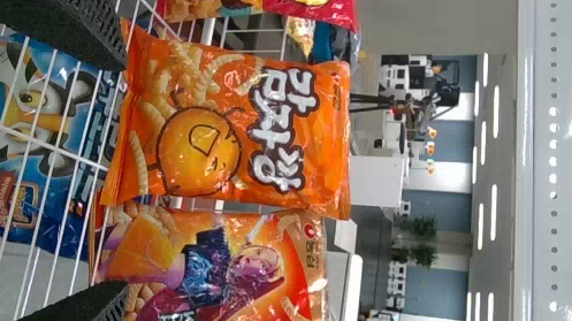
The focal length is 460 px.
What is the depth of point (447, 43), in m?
2.266
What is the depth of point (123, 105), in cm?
40.2
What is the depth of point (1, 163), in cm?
43.0
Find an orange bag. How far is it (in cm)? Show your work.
Position in the image: (221, 124)
Edge pixels: (121, 116), (348, 129)
Apparent span = √((348 − 121)² + (129 − 116)²) = 227 px
Actual span ≈ 21.3 cm
Depth = focal length × actual span ÷ apparent span = 460 × 21.3 ÷ 227 = 43.2 cm
